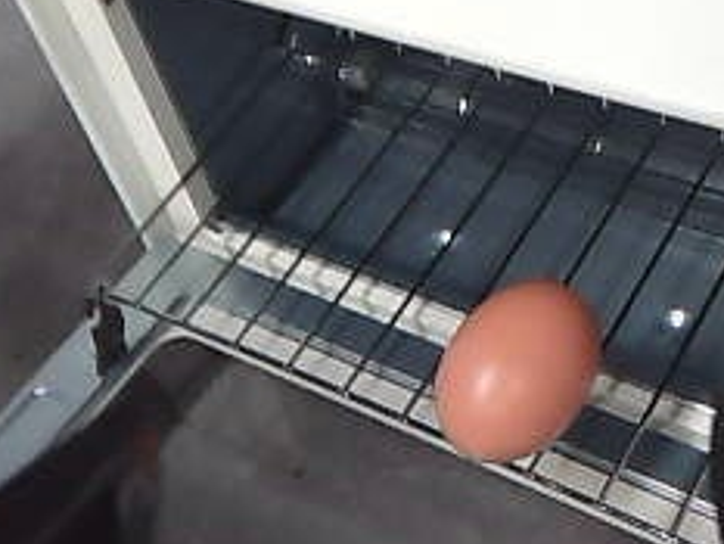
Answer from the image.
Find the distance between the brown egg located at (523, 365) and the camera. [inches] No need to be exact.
16 inches
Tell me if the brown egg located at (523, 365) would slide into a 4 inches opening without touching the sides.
Yep
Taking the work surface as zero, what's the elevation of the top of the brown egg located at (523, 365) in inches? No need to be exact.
4 inches
